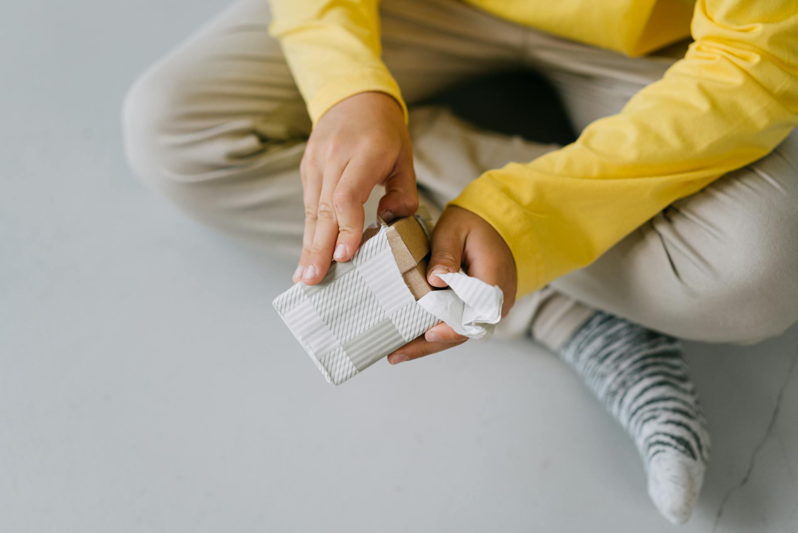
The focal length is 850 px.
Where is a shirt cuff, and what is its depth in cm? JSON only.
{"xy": [507, 229], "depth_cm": 60.9}
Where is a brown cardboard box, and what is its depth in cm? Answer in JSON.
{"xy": [409, 251], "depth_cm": 56.6}
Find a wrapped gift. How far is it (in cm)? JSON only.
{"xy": [382, 302], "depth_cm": 57.1}
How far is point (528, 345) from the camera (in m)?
0.816
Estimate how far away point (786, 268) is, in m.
0.662
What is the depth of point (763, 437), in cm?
75.7
